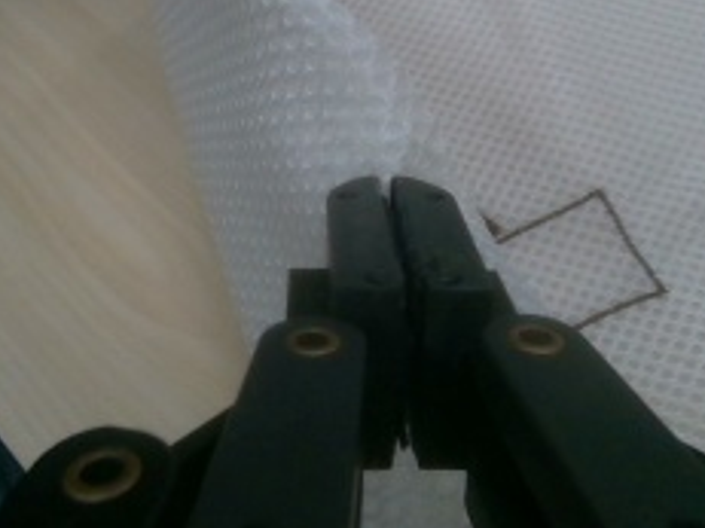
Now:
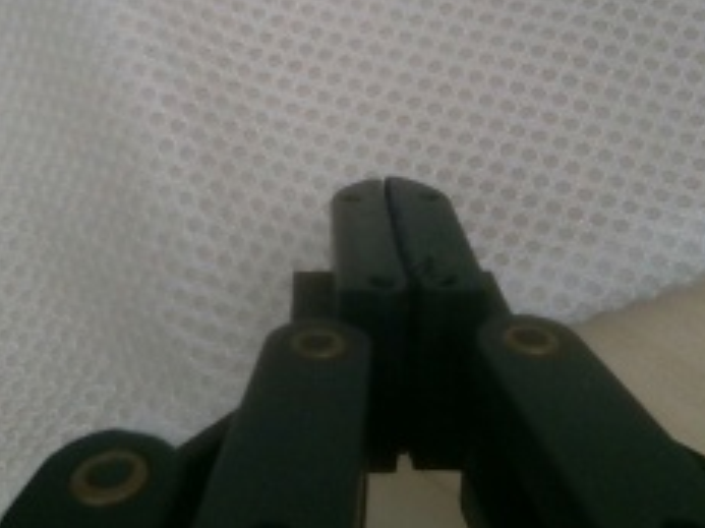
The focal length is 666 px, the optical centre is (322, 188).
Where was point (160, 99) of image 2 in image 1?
hidden
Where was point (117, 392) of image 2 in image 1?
out of view
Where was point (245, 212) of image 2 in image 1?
hidden
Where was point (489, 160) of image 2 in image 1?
out of view
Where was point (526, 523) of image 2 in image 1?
on the gripper
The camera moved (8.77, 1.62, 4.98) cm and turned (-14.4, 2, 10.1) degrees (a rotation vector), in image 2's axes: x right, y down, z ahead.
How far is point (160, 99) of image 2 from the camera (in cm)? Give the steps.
Match in image 1: hidden, so can't triangulate
Depth ≈ 13.3 cm
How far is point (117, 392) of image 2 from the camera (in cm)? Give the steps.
Match in image 1: out of view, so can't triangulate
Depth ≈ 11.9 cm
